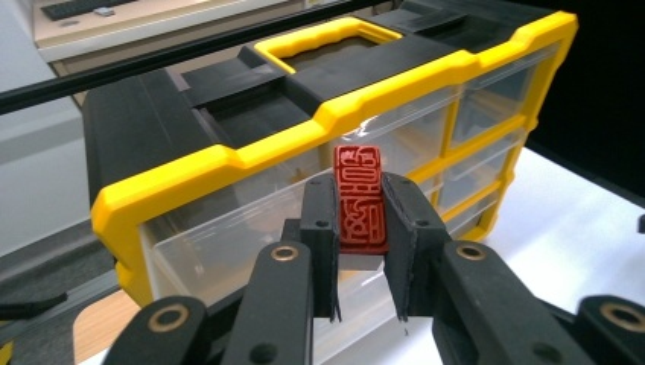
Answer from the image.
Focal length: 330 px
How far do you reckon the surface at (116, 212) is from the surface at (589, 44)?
roughly 118.0cm
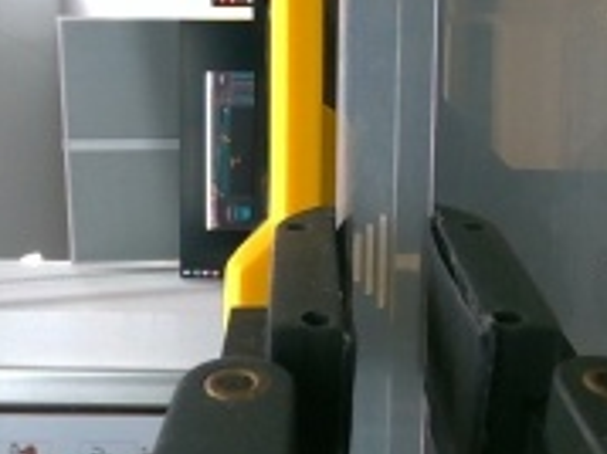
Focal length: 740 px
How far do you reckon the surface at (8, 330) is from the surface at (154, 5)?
roughly 289.4cm
